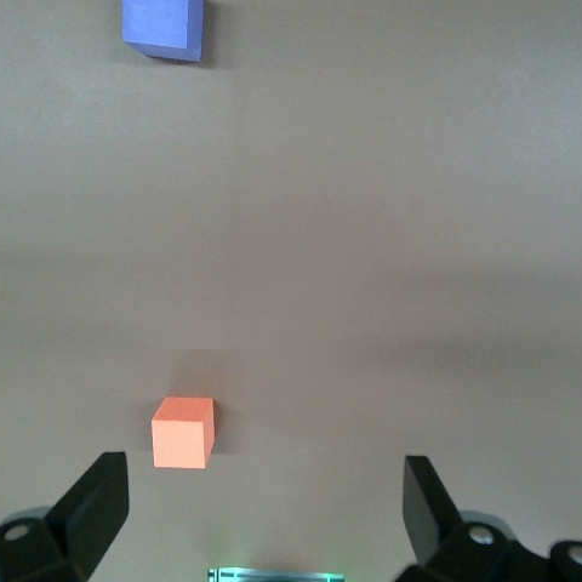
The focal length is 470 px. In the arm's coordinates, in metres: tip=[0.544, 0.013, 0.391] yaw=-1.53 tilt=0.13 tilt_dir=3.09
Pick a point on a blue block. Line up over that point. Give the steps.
Blue block: at (161, 29)
Spot straight below the gripper: (292, 260)
Offset right in the picture ≈ -0.115 m
Offset up in the picture ≈ 0.227 m
Picture right, in the arm's axes = (cos(yaw), sin(yaw)) = (cos(-1.53), sin(-1.53)) = (0.041, -0.999)
Picture up, in the arm's axes = (-sin(yaw), cos(yaw)) = (0.999, 0.041)
Move = offset right · picture right + offset up · picture up = -0.115 · (0.041, -0.999) + 0.227 · (0.999, 0.041) = (0.222, 0.124) m
Goal = tip + move = (0.544, 0.013) + (0.222, 0.124) = (0.766, 0.137) m
Length of the move = √(0.222² + 0.124²) = 0.254 m
Already lined up (within 0.02 m)? 0.254 ≥ 0.02, so no
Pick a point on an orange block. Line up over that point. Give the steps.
Orange block: at (183, 421)
Spot straight below the gripper: (292, 260)
Offset right in the picture ≈ -0.127 m
Offset up in the picture ≈ -0.178 m
Picture right, in the arm's axes = (cos(yaw), sin(yaw)) = (cos(-1.53), sin(-1.53)) = (0.041, -0.999)
Picture up, in the arm's axes = (-sin(yaw), cos(yaw)) = (0.999, 0.041)
Move = offset right · picture right + offset up · picture up = -0.127 · (0.041, -0.999) + (-0.178) · (0.999, 0.041) = (-0.183, 0.120) m
Goal = tip + move = (0.544, 0.013) + (-0.183, 0.120) = (0.361, 0.133) m
Length of the move = √((-0.183)² + 0.120²) = 0.219 m
Already lined up (within 0.02 m)? 0.219 ≥ 0.02, so no
